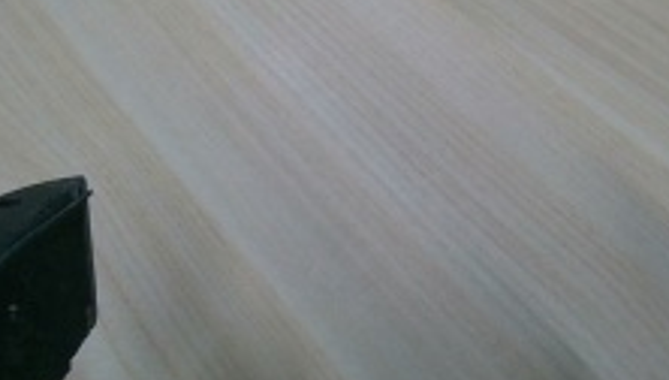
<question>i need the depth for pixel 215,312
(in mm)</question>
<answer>Looks like 125 mm.</answer>
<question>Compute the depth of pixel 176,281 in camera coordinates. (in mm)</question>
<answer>Close to 127 mm.</answer>
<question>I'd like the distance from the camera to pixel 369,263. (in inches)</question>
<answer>Maybe 5.1 in.</answer>
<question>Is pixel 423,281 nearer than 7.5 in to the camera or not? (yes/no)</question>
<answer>Yes</answer>
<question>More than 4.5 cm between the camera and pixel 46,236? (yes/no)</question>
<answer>Yes</answer>
